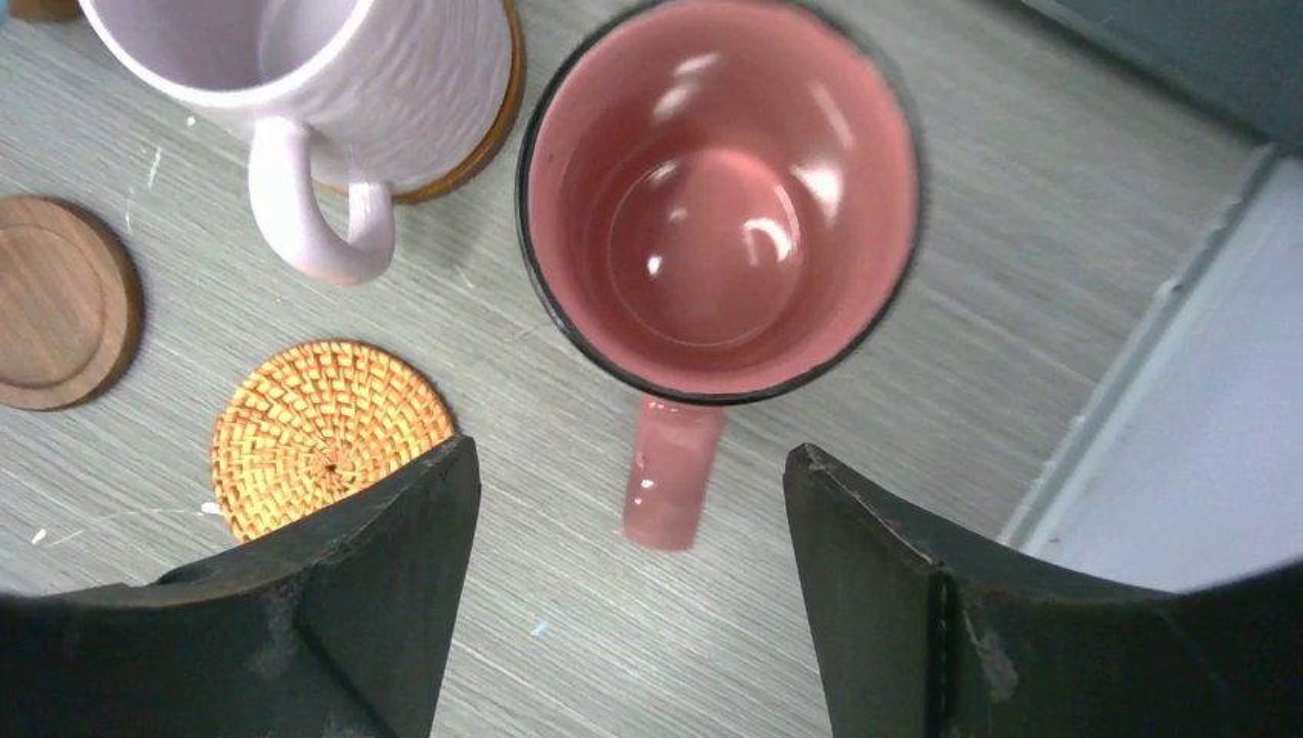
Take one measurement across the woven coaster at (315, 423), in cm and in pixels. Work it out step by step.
Real span ≈ 10.0 cm
Opposite edges: (212, 472), (420, 375)
Span in the image = √((420 - 212)² + (472 - 375)²) = 230 px
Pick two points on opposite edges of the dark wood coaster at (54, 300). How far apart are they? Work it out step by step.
Real span ≈ 8.3 cm
Opposite edges: (72, 205), (72, 406)
Span in the image = 406 - 205 = 201 px
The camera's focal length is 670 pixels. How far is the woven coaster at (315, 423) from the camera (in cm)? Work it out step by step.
Distance = focal length · real span / span in the image = 670 · 10.0 / 230 = 29.1 cm
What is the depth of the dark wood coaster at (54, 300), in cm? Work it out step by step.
Distance = focal length · real span / span in the image = 670 · 8.3 / 201 = 27.7 cm
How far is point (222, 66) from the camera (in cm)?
22.1
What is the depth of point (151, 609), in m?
0.052
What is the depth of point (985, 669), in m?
0.064
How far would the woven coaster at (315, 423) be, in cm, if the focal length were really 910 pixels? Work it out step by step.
Distance = focal length · real span / span in the image = 910 · 10.0 / 230 = 39.6 cm
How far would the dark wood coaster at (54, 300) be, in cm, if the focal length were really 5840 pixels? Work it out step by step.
Distance = focal length · real span / span in the image = 5840 · 8.3 / 201 = 241.2 cm
